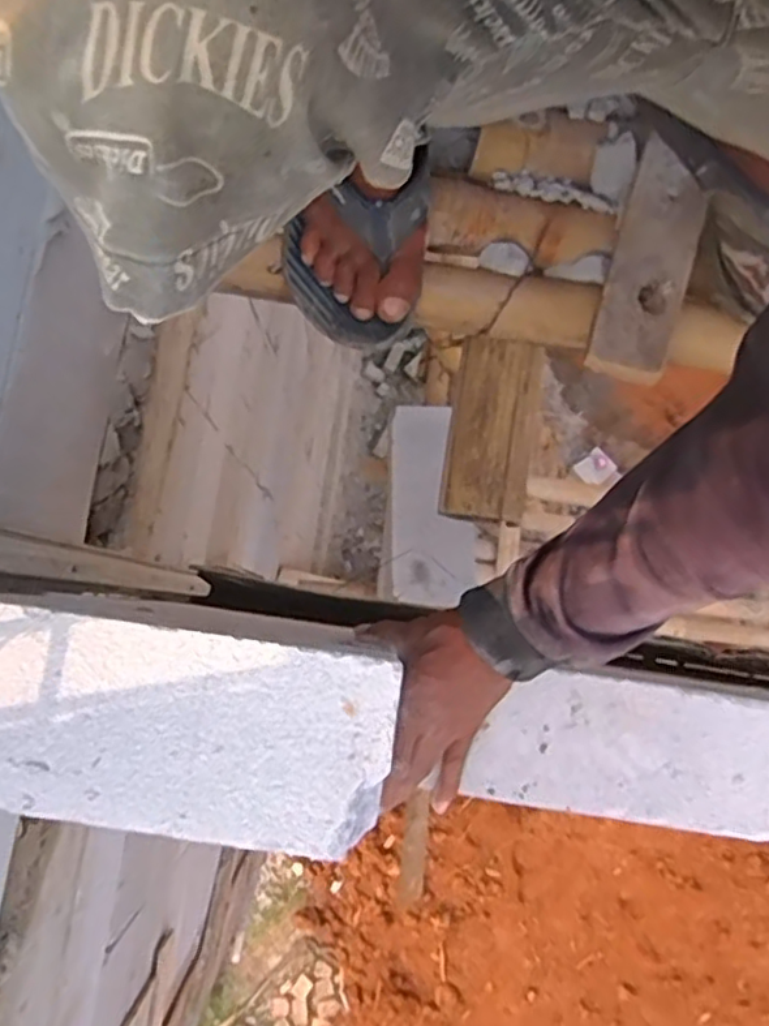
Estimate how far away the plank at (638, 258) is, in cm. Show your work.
Opposite edges: (671, 149), (612, 377)
Actual size: about 17.8 cm
Apparent size = sqrt((671 - 612)^2 + (377 - 149)^2) = 236 px
Focal length: about 760 px
Depth = focal length * actual size / apparent size = 760 * 17.8 / 236 = 57.3 cm
